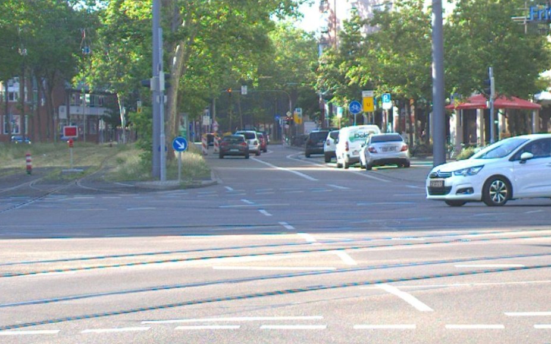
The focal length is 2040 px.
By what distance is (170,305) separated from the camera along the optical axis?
1872 cm

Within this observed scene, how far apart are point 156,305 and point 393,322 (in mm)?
2958

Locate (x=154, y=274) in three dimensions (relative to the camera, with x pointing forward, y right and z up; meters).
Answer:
(22.29, -1.32, -1.11)

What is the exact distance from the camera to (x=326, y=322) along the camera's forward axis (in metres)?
16.6

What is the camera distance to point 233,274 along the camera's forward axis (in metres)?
22.4

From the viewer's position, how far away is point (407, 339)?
15.3 m

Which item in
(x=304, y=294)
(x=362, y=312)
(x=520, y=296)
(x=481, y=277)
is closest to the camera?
(x=362, y=312)

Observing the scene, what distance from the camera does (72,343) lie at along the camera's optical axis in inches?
598

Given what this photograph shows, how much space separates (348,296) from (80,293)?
278 centimetres

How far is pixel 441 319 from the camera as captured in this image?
1678 centimetres

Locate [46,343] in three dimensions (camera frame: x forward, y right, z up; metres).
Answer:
(15.40, -1.72, -1.29)

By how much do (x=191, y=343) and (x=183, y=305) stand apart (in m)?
3.83

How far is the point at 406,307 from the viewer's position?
704 inches

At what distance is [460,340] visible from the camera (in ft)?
50.0

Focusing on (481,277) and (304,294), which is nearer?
(304,294)

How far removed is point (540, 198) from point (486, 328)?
1007 inches

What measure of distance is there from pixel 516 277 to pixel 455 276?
0.76 m

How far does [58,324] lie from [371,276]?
5326 mm

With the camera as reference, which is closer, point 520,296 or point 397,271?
point 520,296

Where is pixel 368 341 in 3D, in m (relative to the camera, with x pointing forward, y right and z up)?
(15.08, 0.69, -1.25)

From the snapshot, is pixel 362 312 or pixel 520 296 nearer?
pixel 362 312

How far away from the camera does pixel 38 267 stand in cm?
2413

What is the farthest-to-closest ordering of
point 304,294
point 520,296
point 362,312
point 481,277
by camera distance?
point 481,277
point 304,294
point 520,296
point 362,312
